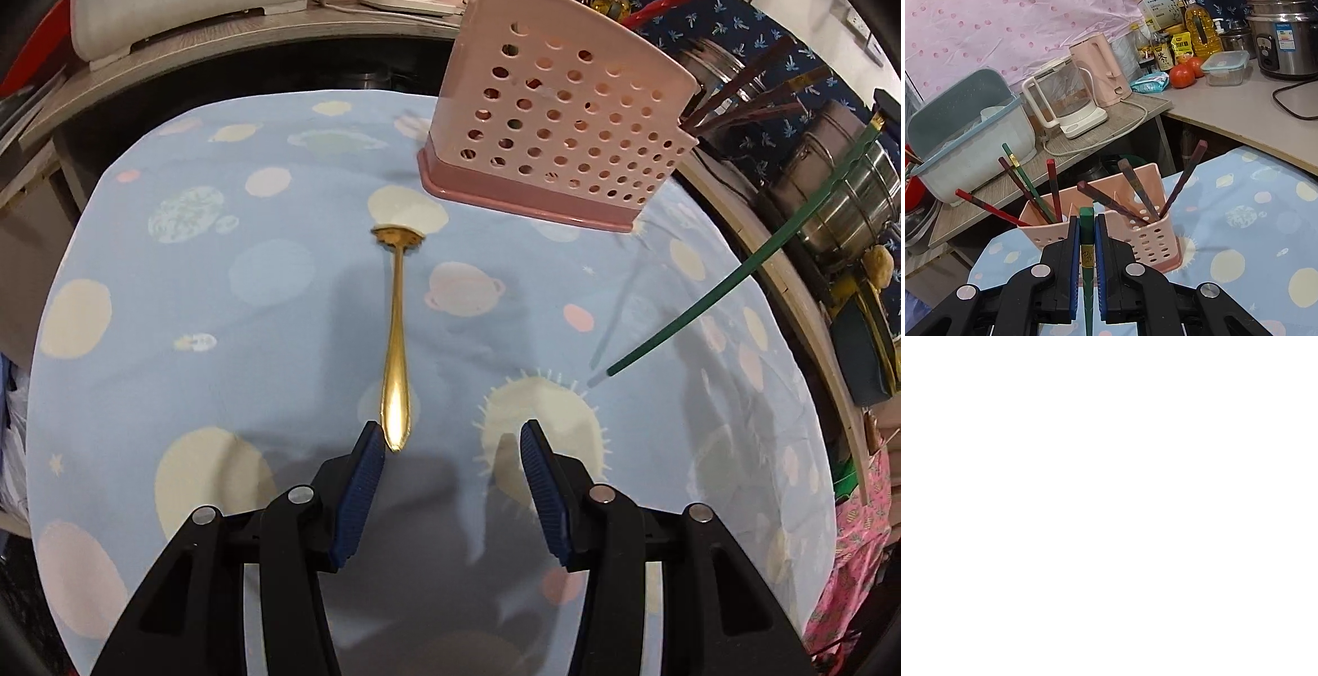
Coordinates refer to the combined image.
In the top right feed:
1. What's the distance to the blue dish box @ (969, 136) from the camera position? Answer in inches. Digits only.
21.7
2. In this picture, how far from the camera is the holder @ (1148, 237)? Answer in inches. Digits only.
10.9
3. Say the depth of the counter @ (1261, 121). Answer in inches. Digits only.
17.6
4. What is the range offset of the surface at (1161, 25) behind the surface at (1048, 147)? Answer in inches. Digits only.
9.2
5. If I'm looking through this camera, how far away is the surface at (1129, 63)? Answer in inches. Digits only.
38.5
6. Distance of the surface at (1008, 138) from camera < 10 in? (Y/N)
N
